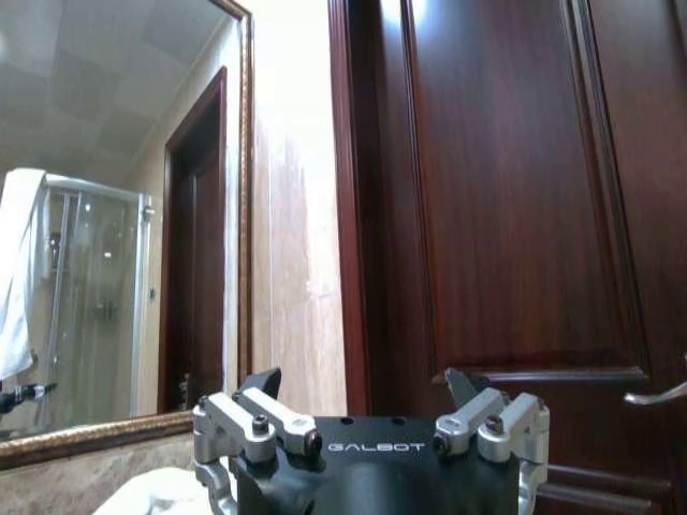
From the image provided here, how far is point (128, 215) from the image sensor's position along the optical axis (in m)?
2.400

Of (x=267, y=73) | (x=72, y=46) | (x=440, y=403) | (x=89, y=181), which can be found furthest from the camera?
(x=89, y=181)

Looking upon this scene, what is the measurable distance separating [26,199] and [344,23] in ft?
6.897

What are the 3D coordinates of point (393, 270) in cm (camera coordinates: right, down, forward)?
(13.5, 1.7, 102.4)

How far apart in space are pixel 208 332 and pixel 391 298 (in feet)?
3.731

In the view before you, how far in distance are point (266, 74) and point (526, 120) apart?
1028mm

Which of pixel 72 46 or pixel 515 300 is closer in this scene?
pixel 515 300

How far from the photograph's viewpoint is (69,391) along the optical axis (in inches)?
83.92

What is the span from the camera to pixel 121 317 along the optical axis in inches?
91.75

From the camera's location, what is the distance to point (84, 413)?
2102 millimetres

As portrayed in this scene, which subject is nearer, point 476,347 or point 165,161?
point 476,347

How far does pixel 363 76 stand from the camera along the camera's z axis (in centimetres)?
110.3

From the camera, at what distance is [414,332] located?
3.128ft

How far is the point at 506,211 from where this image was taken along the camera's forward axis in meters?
0.807

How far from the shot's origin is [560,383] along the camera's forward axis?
0.700 m

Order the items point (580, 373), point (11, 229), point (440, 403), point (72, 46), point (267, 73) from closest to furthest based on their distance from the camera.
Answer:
point (580, 373), point (440, 403), point (267, 73), point (72, 46), point (11, 229)

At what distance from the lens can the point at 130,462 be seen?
893 millimetres

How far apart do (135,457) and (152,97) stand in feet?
5.451

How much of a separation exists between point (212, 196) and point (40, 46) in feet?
3.007

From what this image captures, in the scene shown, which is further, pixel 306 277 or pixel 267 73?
pixel 267 73

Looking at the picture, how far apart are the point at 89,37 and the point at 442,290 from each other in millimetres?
1876

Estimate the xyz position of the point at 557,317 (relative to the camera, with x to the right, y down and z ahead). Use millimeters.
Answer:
(432, 83, 714)

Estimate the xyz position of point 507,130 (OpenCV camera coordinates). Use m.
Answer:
(0.378, -0.236, 0.822)
